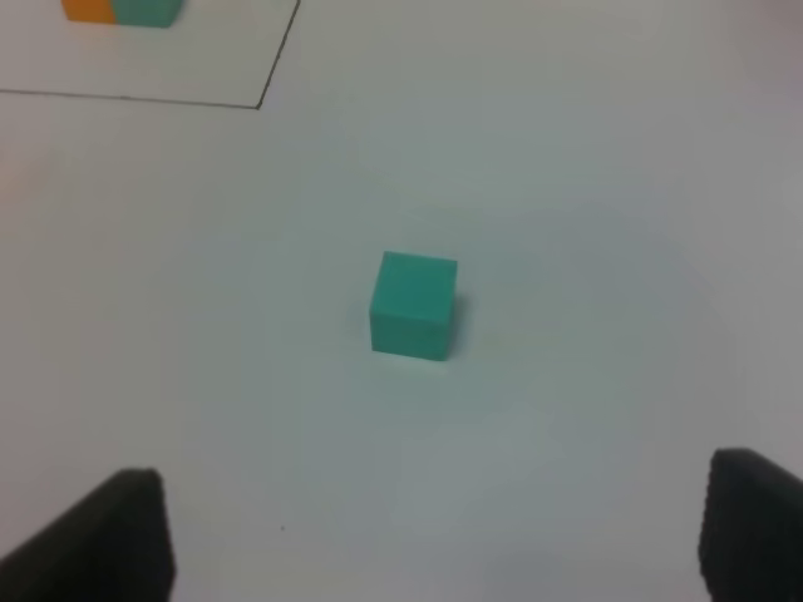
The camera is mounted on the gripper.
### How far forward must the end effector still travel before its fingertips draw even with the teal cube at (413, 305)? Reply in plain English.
The along-axis distance from the fingertips to the teal cube at (413, 305) works out to 10.3 in.

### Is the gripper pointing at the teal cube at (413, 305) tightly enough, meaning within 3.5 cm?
no

